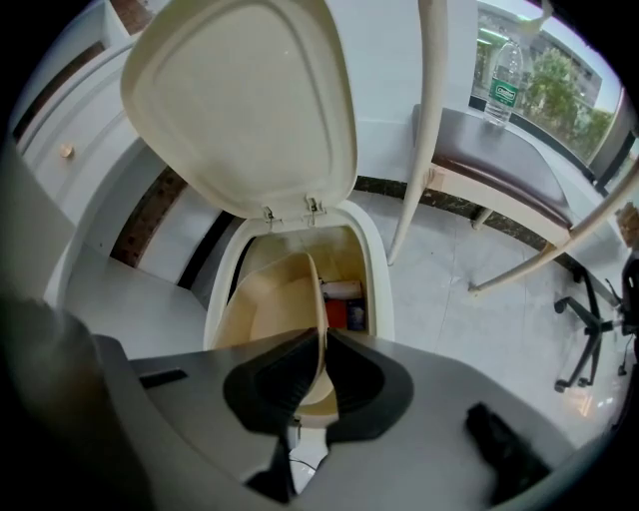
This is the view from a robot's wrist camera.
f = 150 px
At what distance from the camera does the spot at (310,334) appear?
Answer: Approx. 9.7 centimeters
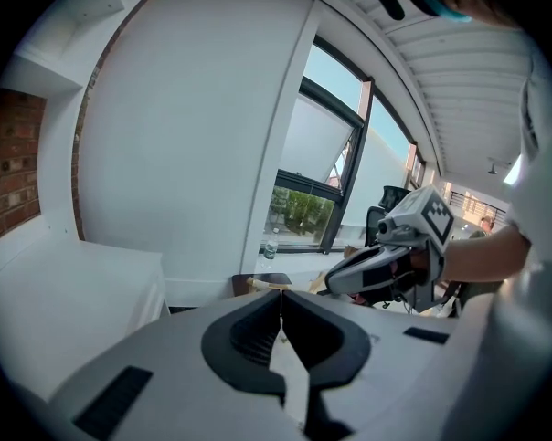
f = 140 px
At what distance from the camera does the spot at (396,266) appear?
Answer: Approx. 12.9 centimeters
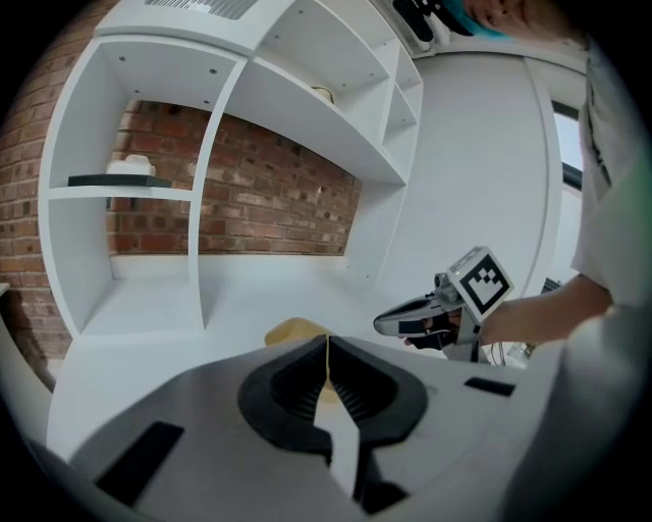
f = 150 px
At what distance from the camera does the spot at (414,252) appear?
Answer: Approx. 62.5 centimeters
